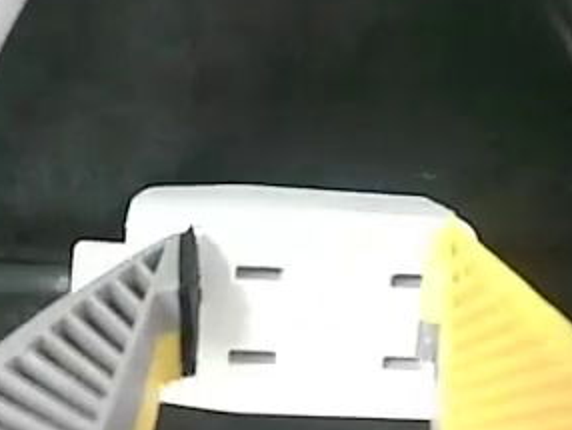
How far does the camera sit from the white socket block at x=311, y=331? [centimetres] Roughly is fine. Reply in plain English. Estimated at 13 centimeters.
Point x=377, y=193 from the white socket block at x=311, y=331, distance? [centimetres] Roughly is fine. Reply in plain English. Roughly 2 centimeters in a straight line.
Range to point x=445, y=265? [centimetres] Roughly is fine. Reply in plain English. It's about 12 centimeters away.
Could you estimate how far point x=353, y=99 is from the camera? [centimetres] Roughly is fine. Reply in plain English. Somewhere near 14 centimeters.
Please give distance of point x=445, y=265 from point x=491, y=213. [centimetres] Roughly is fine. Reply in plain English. Around 3 centimeters, point to point.
